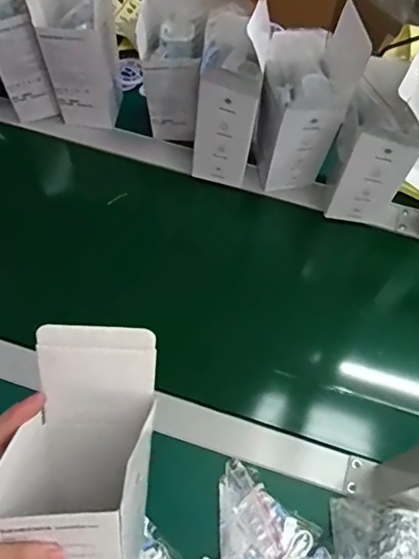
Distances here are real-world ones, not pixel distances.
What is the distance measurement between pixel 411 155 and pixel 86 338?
433mm

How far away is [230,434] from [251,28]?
856 mm

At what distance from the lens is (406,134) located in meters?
0.544

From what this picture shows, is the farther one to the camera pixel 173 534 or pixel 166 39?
pixel 166 39

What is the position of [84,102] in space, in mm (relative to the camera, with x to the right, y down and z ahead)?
(-170, -240, 714)

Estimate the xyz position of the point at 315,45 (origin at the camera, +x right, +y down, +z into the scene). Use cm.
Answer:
(11.6, -25.7, 58.4)

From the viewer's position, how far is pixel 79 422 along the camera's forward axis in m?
0.343

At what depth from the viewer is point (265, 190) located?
2.359 ft

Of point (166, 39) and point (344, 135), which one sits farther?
point (344, 135)

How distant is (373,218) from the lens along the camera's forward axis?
0.684m

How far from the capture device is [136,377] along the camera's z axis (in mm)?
329

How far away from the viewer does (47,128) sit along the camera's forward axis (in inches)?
30.73

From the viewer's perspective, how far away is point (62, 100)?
0.720m

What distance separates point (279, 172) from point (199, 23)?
0.660 feet

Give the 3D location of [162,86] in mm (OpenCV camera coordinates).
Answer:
(-59, -240, 657)

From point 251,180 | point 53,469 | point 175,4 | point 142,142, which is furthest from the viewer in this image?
point 142,142

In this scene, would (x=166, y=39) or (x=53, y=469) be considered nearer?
(x=53, y=469)

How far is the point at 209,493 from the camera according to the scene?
539mm

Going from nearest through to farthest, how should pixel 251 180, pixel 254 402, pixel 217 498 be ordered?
pixel 217 498, pixel 251 180, pixel 254 402

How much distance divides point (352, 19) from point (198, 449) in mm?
474

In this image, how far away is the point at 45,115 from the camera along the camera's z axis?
76.6cm

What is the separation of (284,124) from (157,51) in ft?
0.578

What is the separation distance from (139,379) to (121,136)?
54.6cm
